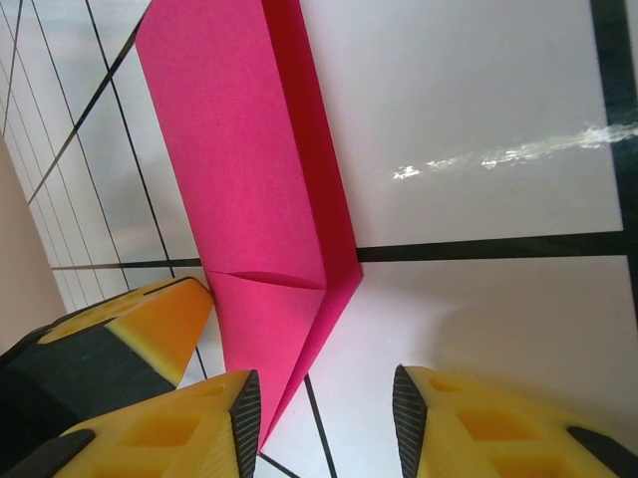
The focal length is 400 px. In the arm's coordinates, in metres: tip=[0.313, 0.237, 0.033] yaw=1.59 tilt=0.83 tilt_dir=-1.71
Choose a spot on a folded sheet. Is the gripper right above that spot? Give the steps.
Folded sheet: at (239, 159)
Going straight down, the gripper lands at: (386, 349)
Offset right in the picture ≈ -0.047 m
Offset up in the picture ≈ 0.048 m
Picture right, in the arm's axes = (cos(yaw), sin(yaw)) = (cos(1.59), sin(1.59)) = (-0.019, 1.000)
Picture up, in the arm's axes = (-sin(yaw), cos(yaw)) = (-1.000, -0.019)
Move = offset right × picture right + offset up × picture up = -0.047 × (-0.019, 1.000) + 0.048 × (-1.000, -0.019) = (-0.047, -0.048) m
Goal = tip + move = (0.313, 0.237) + (-0.047, -0.048) = (0.266, 0.189) m
Distance to move = √((-0.047)² + (-0.048)²) = 0.067 m
Lined up (within 0.02 m)? 0.067 ≥ 0.02, so no
